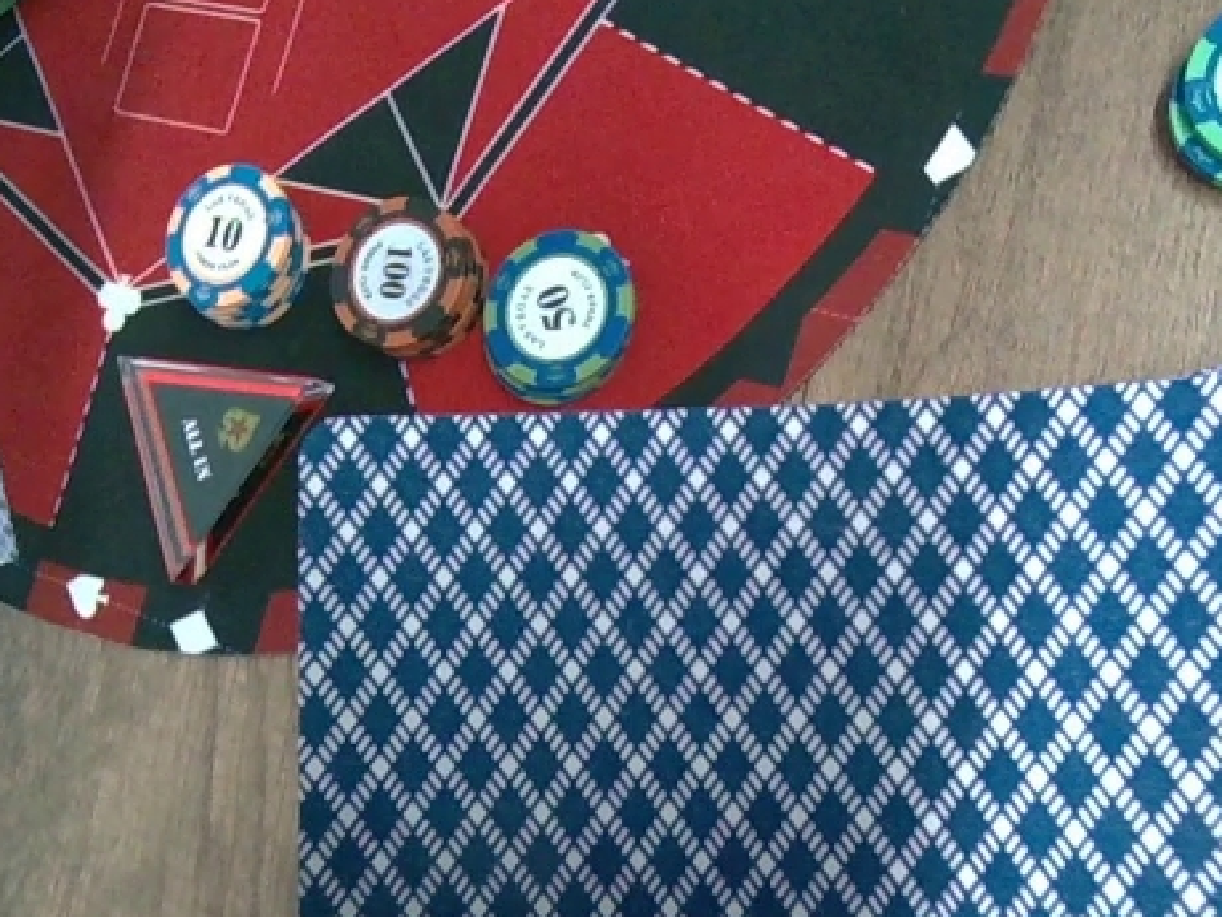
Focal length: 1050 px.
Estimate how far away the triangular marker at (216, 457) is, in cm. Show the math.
Actual size ≈ 5.8 cm
Edges: (203, 576), (226, 370)
Size in the image = √((226 − 203)² + (576 − 370)²) = 207 px
Distance = focal length × actual size / size in the image = 1050 × 5.8 / 207 = 29.4 cm
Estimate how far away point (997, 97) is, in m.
0.24
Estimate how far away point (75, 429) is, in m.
0.31
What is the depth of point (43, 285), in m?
0.32
